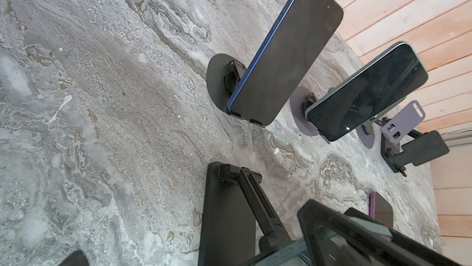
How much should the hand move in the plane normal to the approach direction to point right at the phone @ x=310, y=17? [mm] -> right 98 millimeters and up 60 millimeters
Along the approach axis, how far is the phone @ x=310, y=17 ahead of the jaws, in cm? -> 19.9 centimeters
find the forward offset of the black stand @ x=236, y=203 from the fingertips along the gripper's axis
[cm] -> 14.5 centimeters
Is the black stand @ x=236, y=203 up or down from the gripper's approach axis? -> down
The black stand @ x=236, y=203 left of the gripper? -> no
